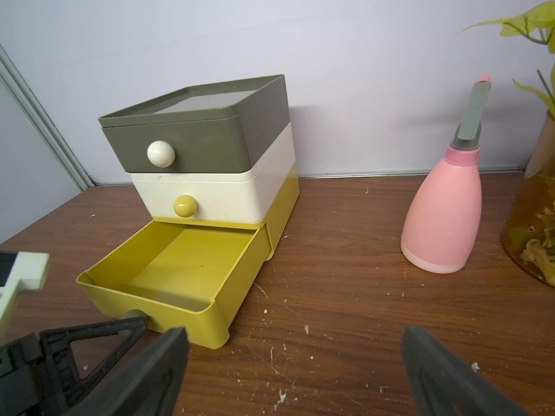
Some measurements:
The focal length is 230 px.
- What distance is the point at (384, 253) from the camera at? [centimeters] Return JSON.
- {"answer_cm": 34.6}
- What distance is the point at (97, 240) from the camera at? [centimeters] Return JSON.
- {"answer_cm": 52.9}
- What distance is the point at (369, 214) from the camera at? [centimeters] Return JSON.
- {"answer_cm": 42.4}
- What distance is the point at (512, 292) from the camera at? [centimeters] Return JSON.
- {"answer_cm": 26.5}
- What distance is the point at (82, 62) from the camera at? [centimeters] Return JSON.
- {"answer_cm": 55.3}
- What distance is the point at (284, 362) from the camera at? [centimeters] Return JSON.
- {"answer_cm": 25.3}
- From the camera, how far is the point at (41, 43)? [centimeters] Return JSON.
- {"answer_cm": 54.7}
